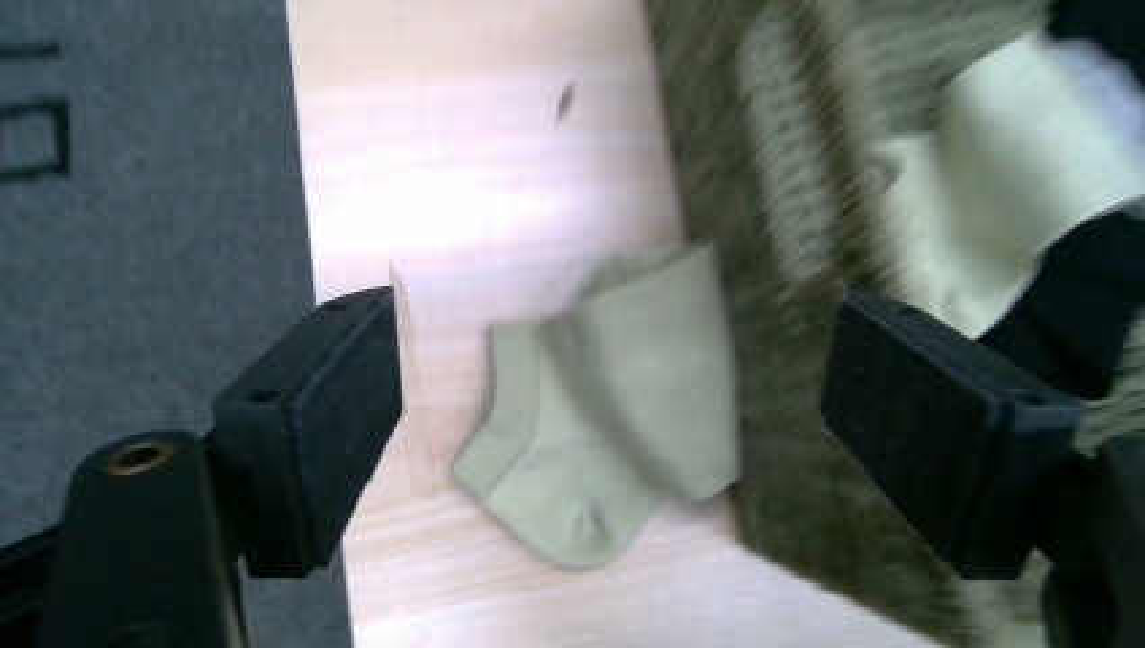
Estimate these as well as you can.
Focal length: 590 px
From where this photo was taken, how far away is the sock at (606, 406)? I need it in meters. 0.208 m
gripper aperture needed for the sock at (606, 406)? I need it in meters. 0.113 m
